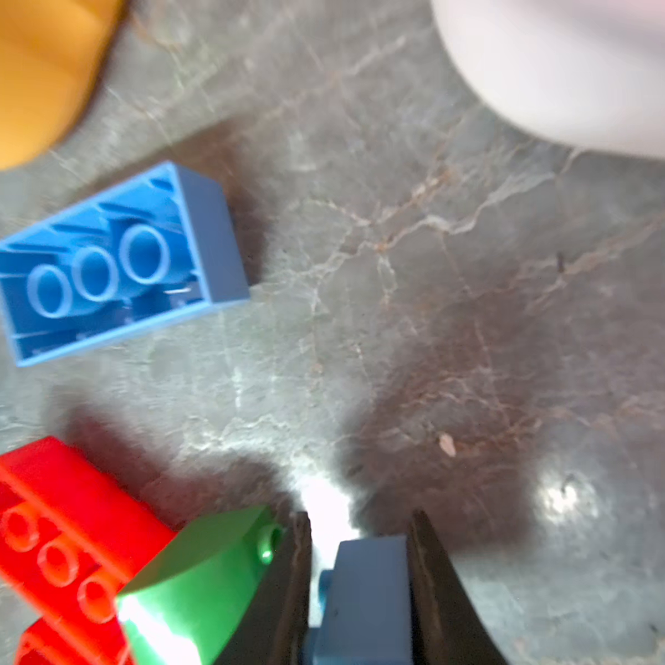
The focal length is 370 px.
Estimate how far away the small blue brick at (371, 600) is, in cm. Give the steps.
True size ≈ 1.7 cm
Edge pixels: (327, 600), (409, 600)
Size in pixels = 409 − 327 = 82 px
Distance from the camera = focal length × true size / size in pixels = 370 × 1.7 / 82 = 7.7 cm
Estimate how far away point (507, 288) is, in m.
0.093
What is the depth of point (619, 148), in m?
0.073
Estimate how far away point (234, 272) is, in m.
0.099
